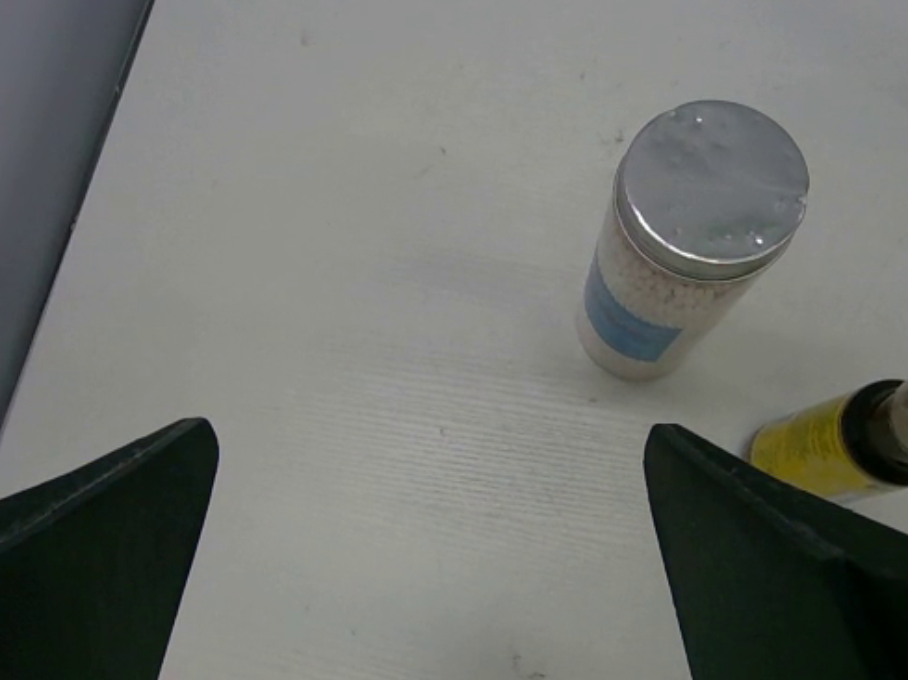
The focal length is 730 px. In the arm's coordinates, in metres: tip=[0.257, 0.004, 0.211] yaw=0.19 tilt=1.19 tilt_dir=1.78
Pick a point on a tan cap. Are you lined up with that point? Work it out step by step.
Tan cap: at (901, 426)
Where the gripper would land if it went straight down: (467, 518)
Error right in the image ~ 0.133 m
Error up in the image ~ 0.014 m
Image right, in the arm's axes = (cos(yaw), sin(yaw)) = (cos(0.19), sin(0.19)) = (0.982, 0.189)
Image up, in the arm's axes = (-sin(yaw), cos(yaw)) = (-0.189, 0.982)
Move = error right * image right + error up * image up = 0.133 * (0.982, 0.189) + 0.014 * (-0.189, 0.982) = (0.128, 0.039) m
New position = tip + move = (0.257, 0.004) + (0.128, 0.039) = (0.385, 0.043) m
Distance to move = sqrt(0.128**2 + 0.039**2) = 0.134 m
Lined up (within 0.02 m)? 0.134 >= 0.02, so no
